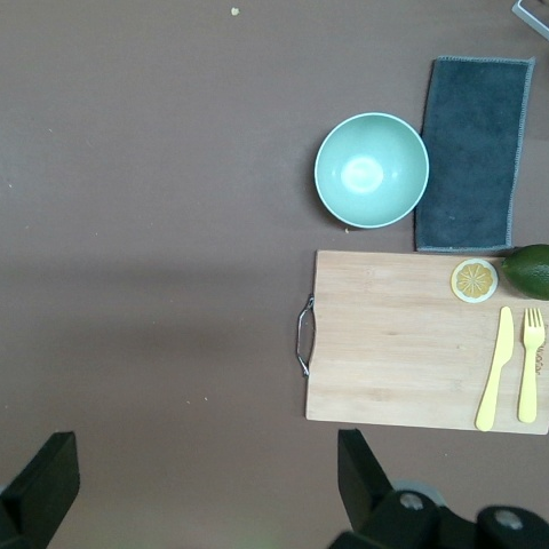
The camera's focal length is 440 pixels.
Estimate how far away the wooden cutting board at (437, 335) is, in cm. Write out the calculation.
Actual span ≈ 23.8 cm
Edge pixels: (432, 427), (443, 255)
Span in pixels = √((443 - 432)² + (427 - 255)²) = 172 px
Distance = focal length · actual span / span in pixels = 440 · 23.8 / 172 = 60.9 cm
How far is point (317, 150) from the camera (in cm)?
57.1
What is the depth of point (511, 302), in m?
0.573
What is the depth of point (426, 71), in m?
0.548
